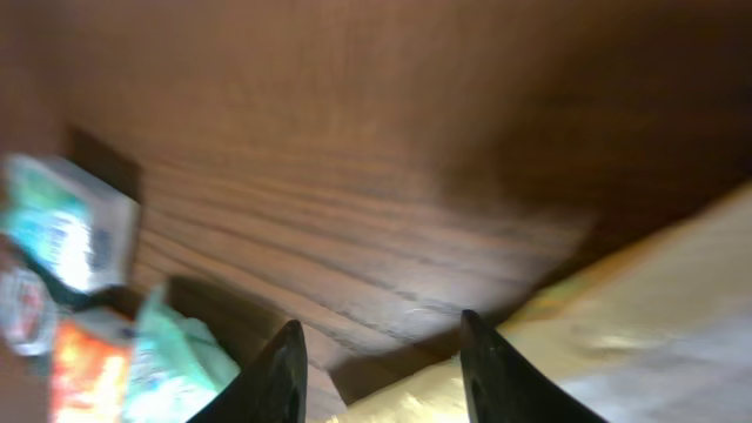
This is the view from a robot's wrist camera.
Question: Hooking the pale mint soft plastic packet located at (183, 369) and towing it leftward across the picture would take it which way, away from the centre or toward the centre?
[A] toward the centre
[B] away from the centre
Answer: B

Question: Suppose you tipped the photo onto its side so its top edge faced right. Which of the pale mint soft plastic packet located at (183, 369) or the green packet located at (72, 216) would sit nearer the left edge?
[A] the pale mint soft plastic packet
[B] the green packet
Answer: A

Question: If pixel rows were numbered from the bottom of the photo upward, which of the green packet located at (72, 216) or the pale mint soft plastic packet located at (183, 369) would sit on a higher-numbered row?
[A] the pale mint soft plastic packet
[B] the green packet
Answer: B

